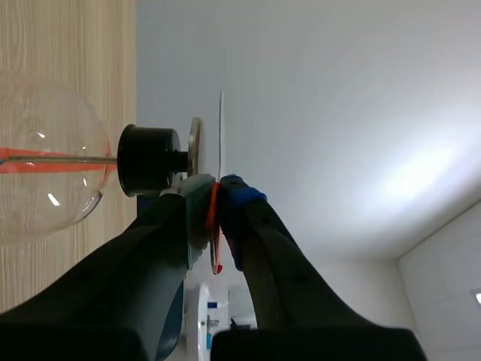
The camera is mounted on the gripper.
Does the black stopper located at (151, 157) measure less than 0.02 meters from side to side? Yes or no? No.
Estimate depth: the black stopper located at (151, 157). About 147 millimeters.
